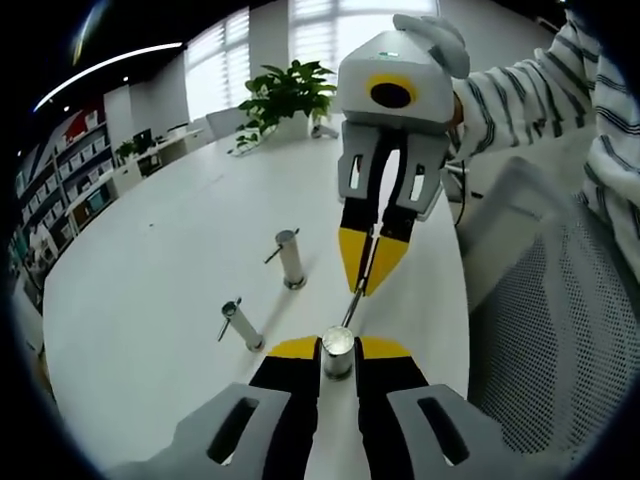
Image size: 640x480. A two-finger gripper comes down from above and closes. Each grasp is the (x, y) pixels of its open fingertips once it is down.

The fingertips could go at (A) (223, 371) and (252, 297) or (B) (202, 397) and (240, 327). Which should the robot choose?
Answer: A

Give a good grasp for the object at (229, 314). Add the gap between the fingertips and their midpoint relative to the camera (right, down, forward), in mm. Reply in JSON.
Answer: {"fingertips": [[207, 364], [274, 301]], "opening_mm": 82, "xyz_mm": [-75, 71, 149]}

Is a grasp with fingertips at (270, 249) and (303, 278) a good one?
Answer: Yes

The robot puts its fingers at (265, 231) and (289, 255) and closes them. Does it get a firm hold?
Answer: No

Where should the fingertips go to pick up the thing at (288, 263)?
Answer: [[275, 257], [305, 257]]

